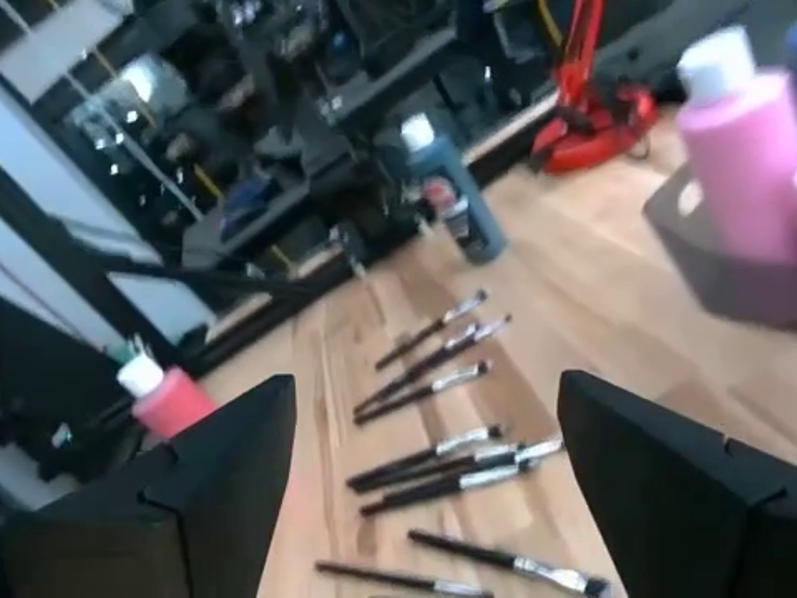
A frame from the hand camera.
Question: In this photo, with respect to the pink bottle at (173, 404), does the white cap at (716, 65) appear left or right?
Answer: Right.

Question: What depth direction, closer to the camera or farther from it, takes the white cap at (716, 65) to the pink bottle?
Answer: Farther.

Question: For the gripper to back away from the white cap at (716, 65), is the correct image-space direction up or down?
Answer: Down.

